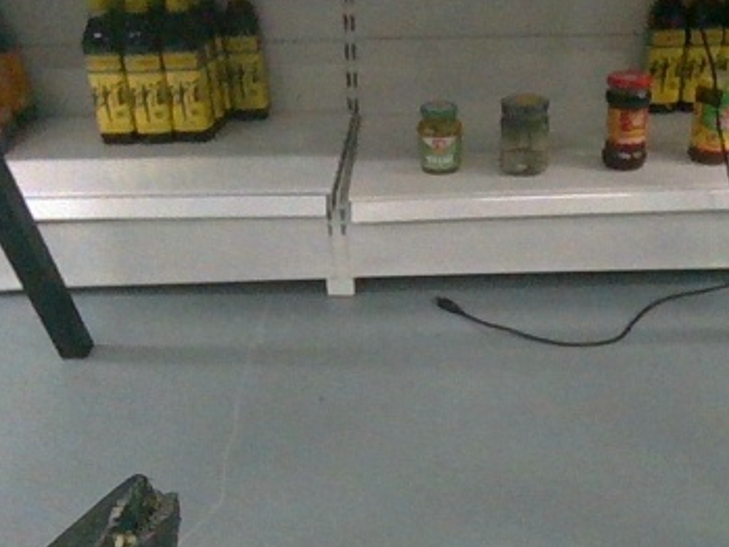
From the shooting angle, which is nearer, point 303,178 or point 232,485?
point 232,485

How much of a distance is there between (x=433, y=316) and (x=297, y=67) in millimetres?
555

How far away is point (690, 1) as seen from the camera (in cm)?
140.5

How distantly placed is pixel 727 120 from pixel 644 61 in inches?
12.10

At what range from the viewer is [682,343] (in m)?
1.135

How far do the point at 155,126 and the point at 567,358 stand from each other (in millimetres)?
749

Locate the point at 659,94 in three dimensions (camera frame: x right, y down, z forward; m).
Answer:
(0.513, -0.314, 1.449)

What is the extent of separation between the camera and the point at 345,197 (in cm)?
122.9

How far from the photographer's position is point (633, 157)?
4.024ft

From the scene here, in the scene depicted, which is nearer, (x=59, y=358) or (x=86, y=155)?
(x=59, y=358)

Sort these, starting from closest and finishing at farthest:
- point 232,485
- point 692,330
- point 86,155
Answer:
point 232,485 → point 692,330 → point 86,155

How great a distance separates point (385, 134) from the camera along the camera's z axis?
1.434 meters

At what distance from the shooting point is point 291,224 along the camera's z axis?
123.1 cm

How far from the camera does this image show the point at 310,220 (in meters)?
1.225

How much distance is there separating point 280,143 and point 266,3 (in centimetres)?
25.9

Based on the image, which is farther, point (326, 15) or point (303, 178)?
point (326, 15)

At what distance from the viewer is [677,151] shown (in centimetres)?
129.2

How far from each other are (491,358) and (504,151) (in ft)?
1.028

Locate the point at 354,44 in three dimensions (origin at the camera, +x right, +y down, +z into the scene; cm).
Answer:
(-1.8, -39.9, 149.0)

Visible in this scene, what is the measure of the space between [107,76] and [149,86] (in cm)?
6.5

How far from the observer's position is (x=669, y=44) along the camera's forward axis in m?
1.408

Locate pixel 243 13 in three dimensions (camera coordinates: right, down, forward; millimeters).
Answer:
(-202, -436, 1448)

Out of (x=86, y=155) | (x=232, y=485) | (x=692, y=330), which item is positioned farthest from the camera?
(x=86, y=155)
